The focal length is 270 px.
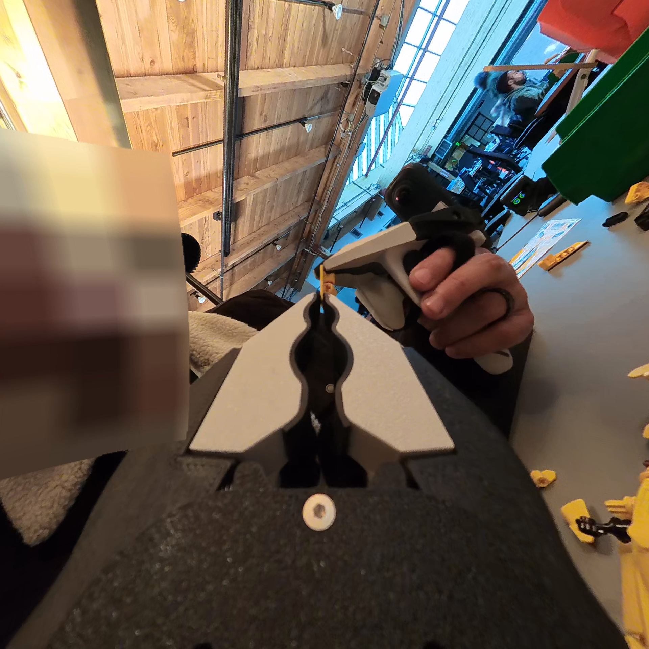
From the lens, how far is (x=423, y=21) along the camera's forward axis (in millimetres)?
4615

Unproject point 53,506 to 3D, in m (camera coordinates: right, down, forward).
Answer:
(-0.218, 0.147, 0.219)

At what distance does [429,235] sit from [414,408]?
14.4 centimetres

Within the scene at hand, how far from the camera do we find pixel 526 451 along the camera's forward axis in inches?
8.41

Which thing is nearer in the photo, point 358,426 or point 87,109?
point 358,426

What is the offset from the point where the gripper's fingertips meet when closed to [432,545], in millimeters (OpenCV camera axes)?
(19, 52, -107)

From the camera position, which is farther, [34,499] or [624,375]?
[34,499]

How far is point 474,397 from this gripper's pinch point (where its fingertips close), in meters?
0.223

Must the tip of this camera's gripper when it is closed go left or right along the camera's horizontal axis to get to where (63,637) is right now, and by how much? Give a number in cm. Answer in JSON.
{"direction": "left", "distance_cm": 3.5}

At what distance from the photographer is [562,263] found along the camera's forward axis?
36.1 cm

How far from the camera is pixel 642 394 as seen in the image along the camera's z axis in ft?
0.556

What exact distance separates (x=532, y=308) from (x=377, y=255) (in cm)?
29.4

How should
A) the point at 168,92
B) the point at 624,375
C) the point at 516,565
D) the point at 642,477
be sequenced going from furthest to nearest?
1. the point at 168,92
2. the point at 624,375
3. the point at 642,477
4. the point at 516,565

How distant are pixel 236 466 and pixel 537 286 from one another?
455 mm

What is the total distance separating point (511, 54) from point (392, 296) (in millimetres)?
6779

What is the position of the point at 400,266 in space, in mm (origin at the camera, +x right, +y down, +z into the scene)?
(50, -38, 179)

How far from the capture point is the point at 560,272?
13.70 inches

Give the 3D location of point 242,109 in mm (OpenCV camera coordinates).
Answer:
(-979, -2574, 3253)

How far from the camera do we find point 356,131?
486.3 centimetres

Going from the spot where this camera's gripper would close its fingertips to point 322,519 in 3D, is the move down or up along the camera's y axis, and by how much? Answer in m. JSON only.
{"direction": "down", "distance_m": 0.053}

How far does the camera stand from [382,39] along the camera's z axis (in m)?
4.072

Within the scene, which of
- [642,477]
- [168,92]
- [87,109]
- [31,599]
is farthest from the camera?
[168,92]

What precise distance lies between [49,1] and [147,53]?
118.8 cm

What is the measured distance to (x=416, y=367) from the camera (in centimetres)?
8.7

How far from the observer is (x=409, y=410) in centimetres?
7.3

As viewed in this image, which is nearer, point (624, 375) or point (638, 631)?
point (638, 631)
